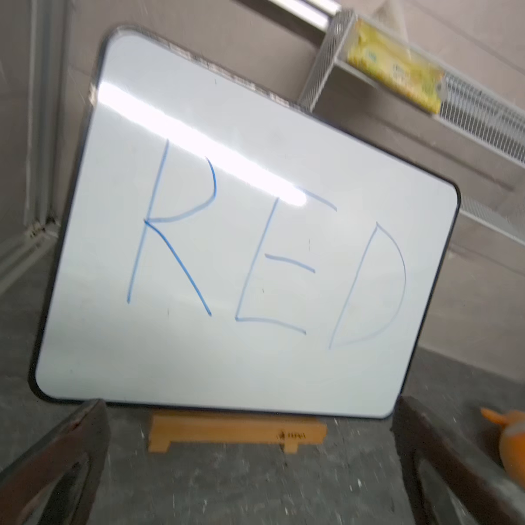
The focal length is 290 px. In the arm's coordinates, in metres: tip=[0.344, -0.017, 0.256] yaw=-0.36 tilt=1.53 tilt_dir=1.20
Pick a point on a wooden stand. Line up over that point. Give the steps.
Wooden stand: pixel (204, 427)
Where the gripper would land: below the image
Offset right in the image ≈ 0.030 m
Offset up in the image ≈ 0.111 m
Image right, in the arm's axes = (cos(yaw), sin(yaw)) = (cos(-0.36), sin(-0.36)) = (0.936, -0.352)
Image up, in the arm's axes = (-sin(yaw), cos(yaw)) = (0.352, 0.936)
Move = offset right × image right + offset up × image up = 0.030 × (0.936, -0.352) + 0.111 × (0.352, 0.936) = (0.067, 0.093) m
New position = tip + move = (0.344, -0.017) + (0.067, 0.093) = (0.411, 0.076) m
Length of the move = √(0.067² + 0.093²) = 0.115 m
Lined up before the move (within 0.02 m)? 0.115 ≥ 0.02, so no
